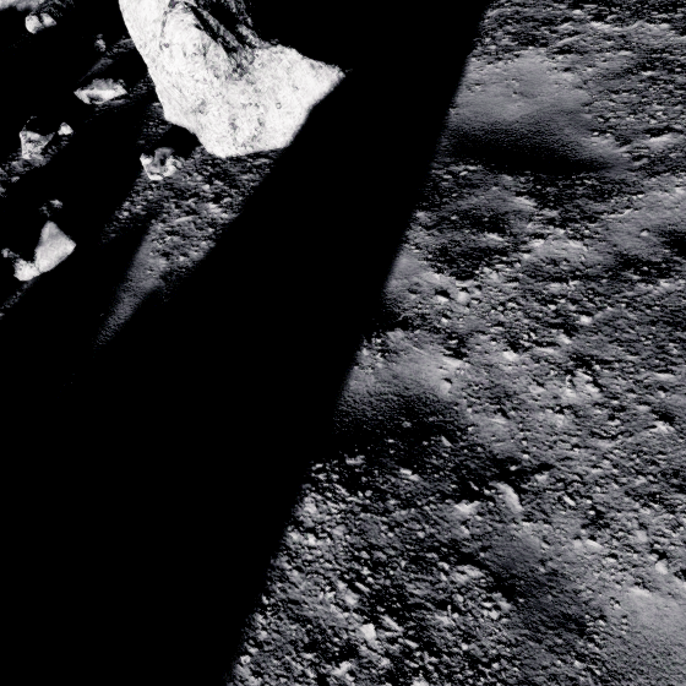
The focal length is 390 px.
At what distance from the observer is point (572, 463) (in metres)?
2.36

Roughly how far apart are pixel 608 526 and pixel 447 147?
10.8 ft

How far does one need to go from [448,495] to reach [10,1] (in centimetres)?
1083

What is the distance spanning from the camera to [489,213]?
330 centimetres

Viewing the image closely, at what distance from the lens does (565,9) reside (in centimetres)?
425

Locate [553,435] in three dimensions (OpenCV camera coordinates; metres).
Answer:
(1.30, 0.58, 2.45)

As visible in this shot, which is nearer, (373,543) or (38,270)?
(373,543)

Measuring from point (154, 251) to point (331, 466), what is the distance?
2765mm

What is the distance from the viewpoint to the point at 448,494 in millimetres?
2422

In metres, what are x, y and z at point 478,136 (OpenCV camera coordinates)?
(1.25, -1.91, 3.75)

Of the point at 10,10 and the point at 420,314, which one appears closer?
the point at 420,314

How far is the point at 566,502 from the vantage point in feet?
7.48

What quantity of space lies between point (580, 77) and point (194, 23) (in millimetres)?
3572

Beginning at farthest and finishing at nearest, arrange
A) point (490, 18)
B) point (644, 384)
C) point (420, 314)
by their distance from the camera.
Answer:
point (490, 18), point (420, 314), point (644, 384)

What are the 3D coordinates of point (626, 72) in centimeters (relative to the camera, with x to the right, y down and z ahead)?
(254, -242, 368)

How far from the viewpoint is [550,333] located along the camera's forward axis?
2.74 meters

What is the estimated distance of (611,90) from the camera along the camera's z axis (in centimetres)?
362

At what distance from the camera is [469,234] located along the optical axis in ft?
10.7

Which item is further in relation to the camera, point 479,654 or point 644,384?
point 644,384

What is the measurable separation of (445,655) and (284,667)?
2.92 ft

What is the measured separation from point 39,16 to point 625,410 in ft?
30.4

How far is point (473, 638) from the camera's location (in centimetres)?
207

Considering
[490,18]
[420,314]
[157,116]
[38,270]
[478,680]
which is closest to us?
[478,680]
